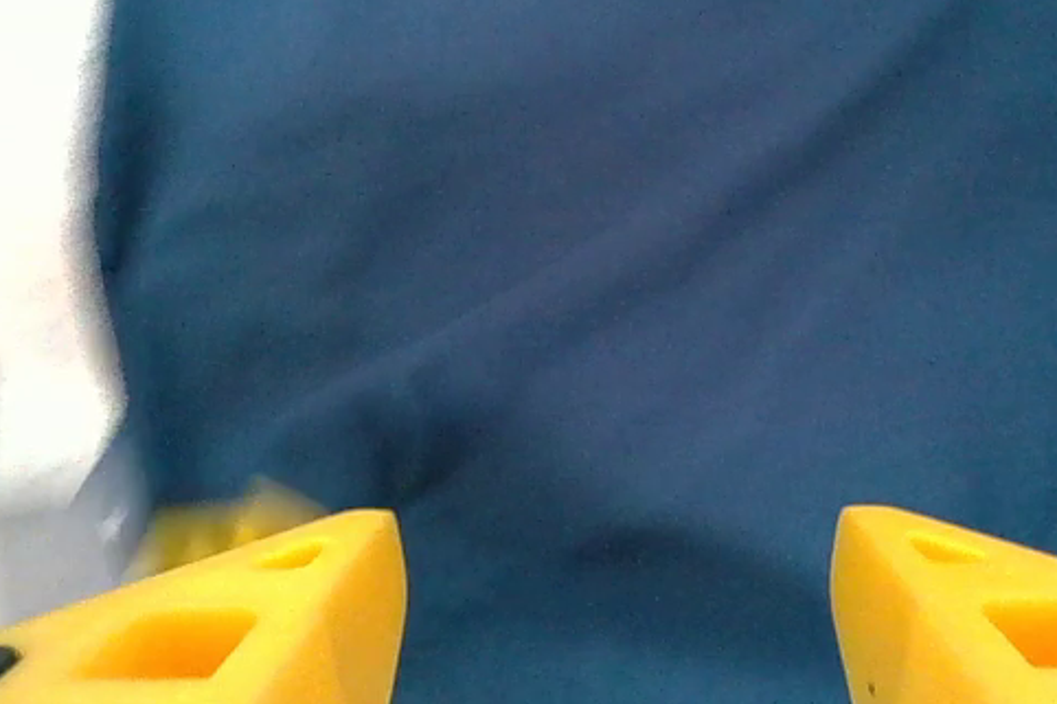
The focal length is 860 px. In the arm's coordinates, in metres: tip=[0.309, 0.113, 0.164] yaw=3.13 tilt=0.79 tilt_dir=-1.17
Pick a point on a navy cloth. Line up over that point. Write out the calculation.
Navy cloth: pixel (599, 198)
Going straight down, the gripper lands at: (829, 488)
Gap right in the picture ≈ -0.067 m
Gap up in the picture ≈ 0.088 m
Picture right, in the arm's axes = (cos(yaw), sin(yaw)) = (cos(3.13), sin(3.13)) = (-1.000, 0.012)
Picture up, in the arm's axes = (-sin(yaw), cos(yaw)) = (-0.012, -1.000)
Move = gap right × picture right + gap up × picture up = -0.067 × (-1.000, 0.012) + 0.088 × (-0.012, -1.000) = (0.066, -0.089) m
Goal = tip + move = (0.309, 0.113) + (0.066, -0.089) = (0.375, 0.024) m
Length of the move = √(0.066² + (-0.089)²) = 0.111 m
Lined up before moving (within 0.02 m)? 0.111 ≥ 0.02, so no
